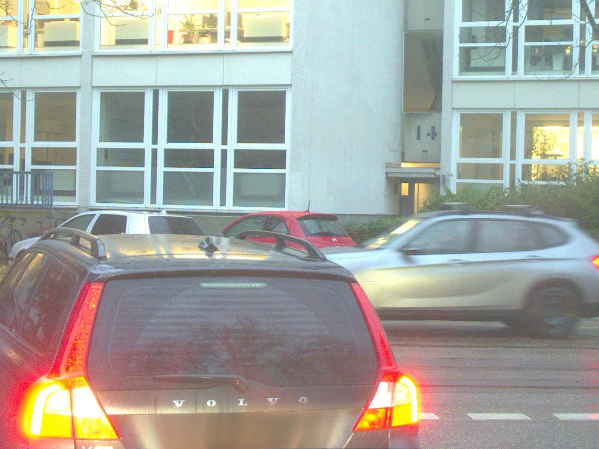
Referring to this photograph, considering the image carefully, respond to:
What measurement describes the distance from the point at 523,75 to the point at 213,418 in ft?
101

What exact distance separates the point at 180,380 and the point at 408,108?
3160 centimetres

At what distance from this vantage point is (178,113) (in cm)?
3066

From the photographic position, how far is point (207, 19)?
35.4 meters

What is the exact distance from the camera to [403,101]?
35627mm

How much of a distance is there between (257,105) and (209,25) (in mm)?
6336

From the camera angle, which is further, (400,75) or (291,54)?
(400,75)

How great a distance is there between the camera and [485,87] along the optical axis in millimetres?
34872

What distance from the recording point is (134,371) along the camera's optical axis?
4989 mm

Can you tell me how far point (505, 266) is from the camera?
1524 cm

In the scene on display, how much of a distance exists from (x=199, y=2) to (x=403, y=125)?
6.55 metres

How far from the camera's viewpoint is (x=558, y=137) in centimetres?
3929

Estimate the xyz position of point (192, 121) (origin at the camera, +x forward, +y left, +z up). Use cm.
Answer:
(3570, 299, 286)

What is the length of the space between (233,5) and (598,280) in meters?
16.6

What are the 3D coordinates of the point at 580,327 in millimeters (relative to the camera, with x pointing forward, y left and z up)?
(15383, -3377, -1228)

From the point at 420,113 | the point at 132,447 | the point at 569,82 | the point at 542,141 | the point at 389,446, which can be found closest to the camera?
the point at 132,447

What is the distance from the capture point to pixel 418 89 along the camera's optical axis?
40112mm

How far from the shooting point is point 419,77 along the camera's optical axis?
3964 centimetres

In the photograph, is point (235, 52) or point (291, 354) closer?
point (291, 354)

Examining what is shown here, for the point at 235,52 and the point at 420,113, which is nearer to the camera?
the point at 235,52

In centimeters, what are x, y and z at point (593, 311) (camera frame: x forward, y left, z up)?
(1539, -354, -104)

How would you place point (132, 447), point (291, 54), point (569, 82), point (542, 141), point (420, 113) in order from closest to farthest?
point (132, 447) < point (291, 54) < point (569, 82) < point (420, 113) < point (542, 141)

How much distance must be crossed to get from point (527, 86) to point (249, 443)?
30.4 m
